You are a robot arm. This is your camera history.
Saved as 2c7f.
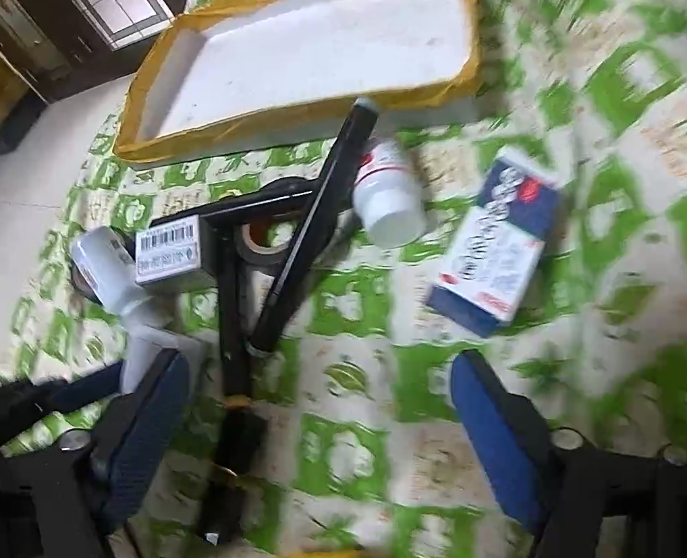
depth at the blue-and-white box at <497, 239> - 6.3 inches
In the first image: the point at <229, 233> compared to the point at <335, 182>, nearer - the point at <335, 182>
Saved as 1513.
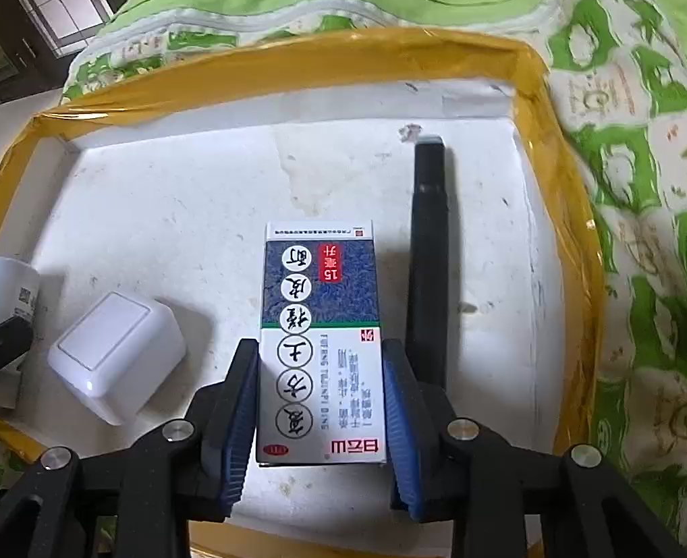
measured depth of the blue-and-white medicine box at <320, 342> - 4.5 inches
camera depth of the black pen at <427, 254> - 5.8 inches
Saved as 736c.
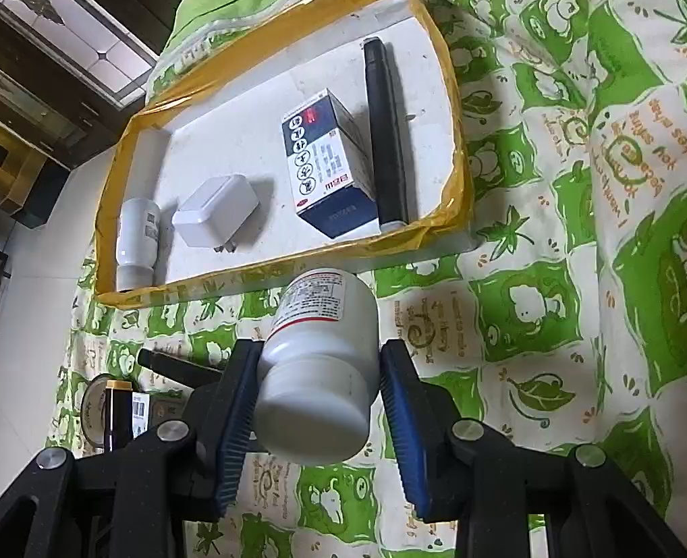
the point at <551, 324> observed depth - 6.1 inches
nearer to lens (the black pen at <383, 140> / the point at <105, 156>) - the black pen at <383, 140>
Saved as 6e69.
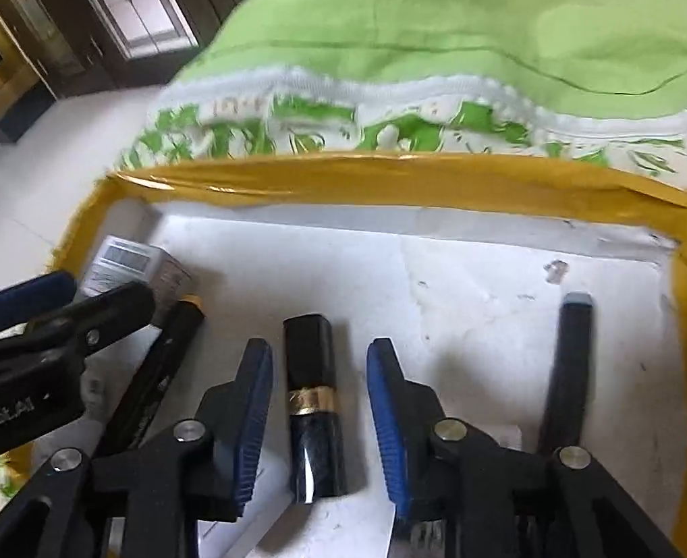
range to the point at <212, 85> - 8.4 inches
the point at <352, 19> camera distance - 7.6 inches
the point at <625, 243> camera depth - 5.3 inches
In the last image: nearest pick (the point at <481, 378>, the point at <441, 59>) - the point at <481, 378>
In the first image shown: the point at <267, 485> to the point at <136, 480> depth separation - 4.3 inches
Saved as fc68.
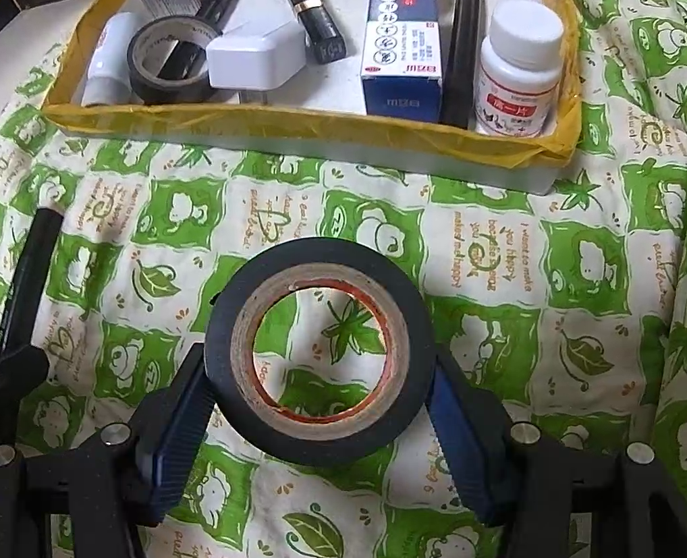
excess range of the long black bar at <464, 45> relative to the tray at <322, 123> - 1.1 inches
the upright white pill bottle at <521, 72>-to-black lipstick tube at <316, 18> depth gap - 2.4 inches
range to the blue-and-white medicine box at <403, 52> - 6.2 inches
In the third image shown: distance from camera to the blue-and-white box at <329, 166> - 7.9 inches
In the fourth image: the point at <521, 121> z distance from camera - 7.2 inches
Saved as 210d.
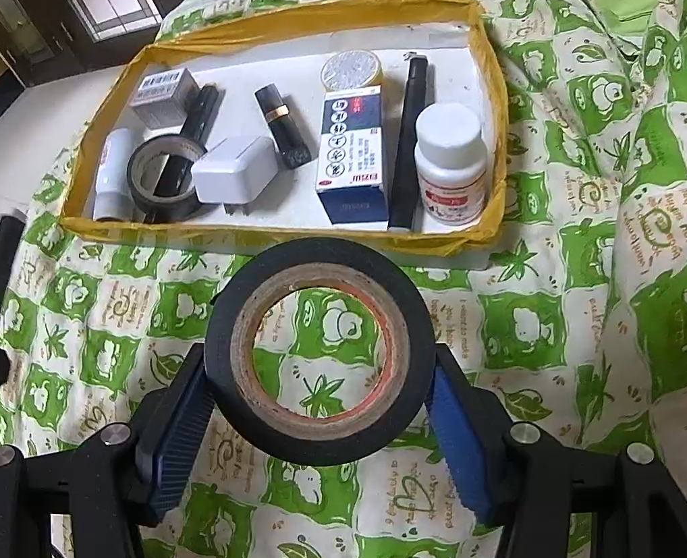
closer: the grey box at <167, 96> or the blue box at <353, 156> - the blue box
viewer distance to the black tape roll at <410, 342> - 4.2 inches
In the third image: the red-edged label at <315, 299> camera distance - 4.8 inches
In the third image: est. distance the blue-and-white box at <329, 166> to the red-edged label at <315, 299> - 3.9 inches
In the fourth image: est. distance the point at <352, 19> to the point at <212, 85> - 3.5 inches
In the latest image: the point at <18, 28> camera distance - 56.0 inches
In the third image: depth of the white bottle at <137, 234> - 11.5 inches
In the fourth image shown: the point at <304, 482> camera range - 5.4 inches
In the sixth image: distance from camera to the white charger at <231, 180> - 8.7 inches
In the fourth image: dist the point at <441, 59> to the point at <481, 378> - 6.1 inches
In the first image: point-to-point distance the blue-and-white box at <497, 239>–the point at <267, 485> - 6.0 inches
